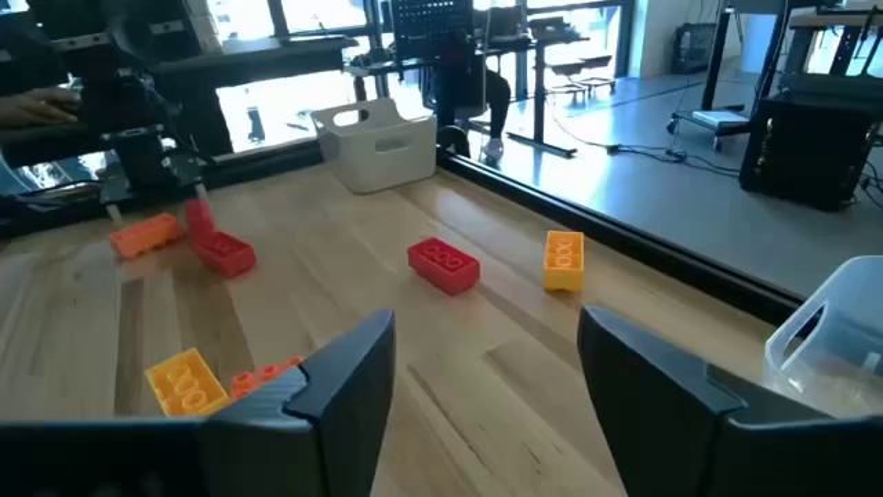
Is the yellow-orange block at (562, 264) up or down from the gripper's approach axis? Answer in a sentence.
For pointing at the yellow-orange block at (562, 264), the required vertical shift in the end effector's frame is down.
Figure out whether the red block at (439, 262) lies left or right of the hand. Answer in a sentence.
The red block at (439, 262) lies to the gripper's left.
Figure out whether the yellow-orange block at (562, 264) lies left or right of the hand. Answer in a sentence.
The yellow-orange block at (562, 264) lies to the gripper's right.
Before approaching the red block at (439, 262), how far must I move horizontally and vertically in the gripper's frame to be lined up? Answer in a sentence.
The sideways and vertical offset from the gripper's axis to the red block at (439, 262) is 2.0 centimeters to the left and 8.8 centimeters down.
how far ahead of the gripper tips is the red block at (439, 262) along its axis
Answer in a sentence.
Along the tool axis, the red block at (439, 262) sits beyond the tool tip by 25.9 centimeters.
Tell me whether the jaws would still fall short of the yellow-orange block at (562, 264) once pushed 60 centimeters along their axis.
no
